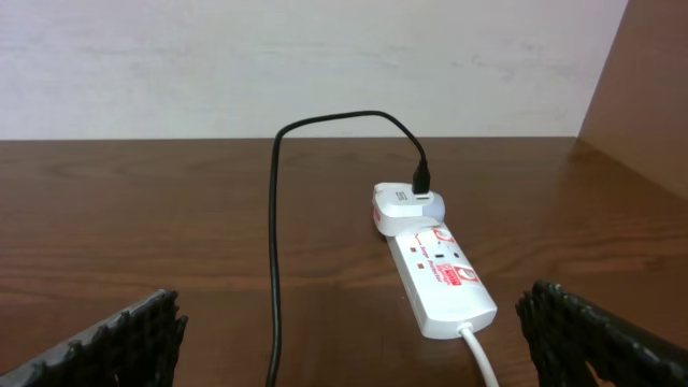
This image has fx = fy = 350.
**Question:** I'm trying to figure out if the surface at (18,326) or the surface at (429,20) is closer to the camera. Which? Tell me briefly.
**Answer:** The surface at (18,326) is closer to the camera.

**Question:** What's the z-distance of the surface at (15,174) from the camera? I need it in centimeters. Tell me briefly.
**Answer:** That's 46.6 cm.

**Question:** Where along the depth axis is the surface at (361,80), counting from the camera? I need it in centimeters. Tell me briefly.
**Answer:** Close to 57.8 cm.

